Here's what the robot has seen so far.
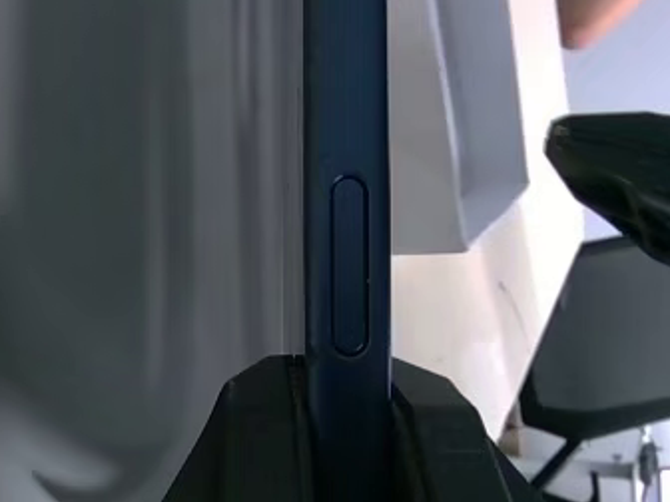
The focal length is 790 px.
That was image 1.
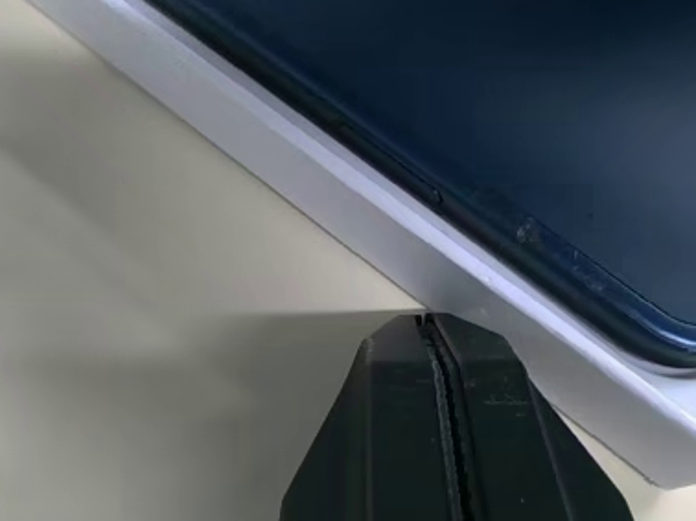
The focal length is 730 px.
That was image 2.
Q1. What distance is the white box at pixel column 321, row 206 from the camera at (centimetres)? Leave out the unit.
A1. 10.1

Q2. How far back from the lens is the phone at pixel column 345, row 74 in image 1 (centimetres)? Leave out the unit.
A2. 8.3

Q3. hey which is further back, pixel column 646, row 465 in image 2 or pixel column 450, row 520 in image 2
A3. pixel column 646, row 465 in image 2

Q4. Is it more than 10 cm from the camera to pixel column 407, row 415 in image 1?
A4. no

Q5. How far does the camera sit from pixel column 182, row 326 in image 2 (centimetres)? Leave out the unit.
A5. 10.3

